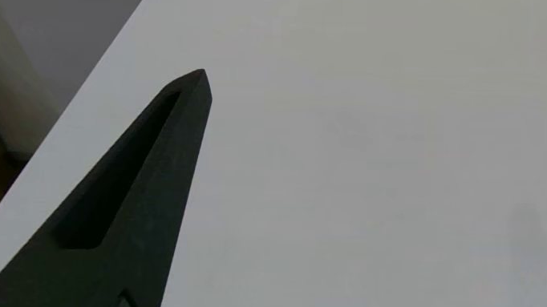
Q1. How far does the camera sit from the spot at pixel (x=463, y=199), in inches? Number only.
A1. 13.1

Q2. the camera and the spot at pixel (x=134, y=28) less than 40 in apart? Answer yes or no.
A2. yes

Q3. Which is closer: the spot at pixel (x=325, y=29), the spot at pixel (x=46, y=30)?
A3. spot at pixel (x=325, y=29)

Q4. What's the distance between the spot at pixel (x=46, y=30) and the spot at pixel (x=325, y=29), in inches? Number only.
A4. 23.6

